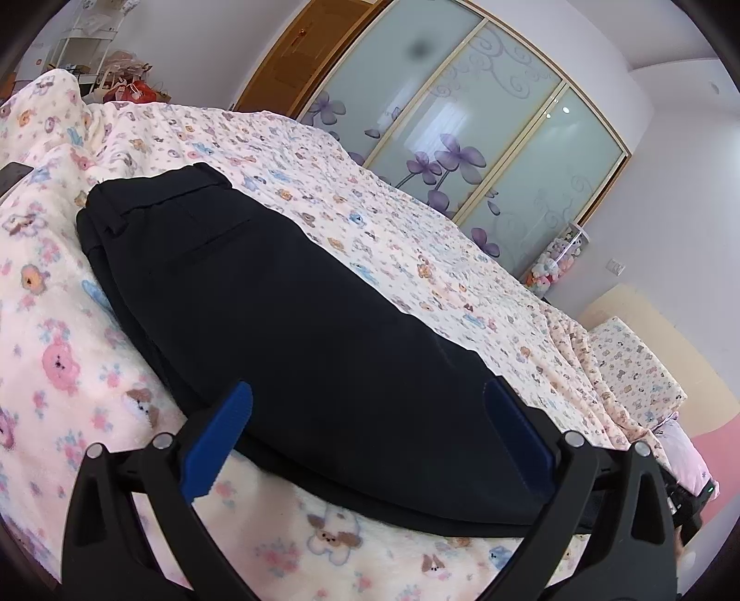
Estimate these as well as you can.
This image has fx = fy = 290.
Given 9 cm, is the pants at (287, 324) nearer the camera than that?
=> no
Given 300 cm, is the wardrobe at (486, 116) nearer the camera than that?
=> yes
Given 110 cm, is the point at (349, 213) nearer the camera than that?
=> yes
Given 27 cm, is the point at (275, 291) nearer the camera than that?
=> yes
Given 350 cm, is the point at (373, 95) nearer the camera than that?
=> yes
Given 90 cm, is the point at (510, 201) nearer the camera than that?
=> no
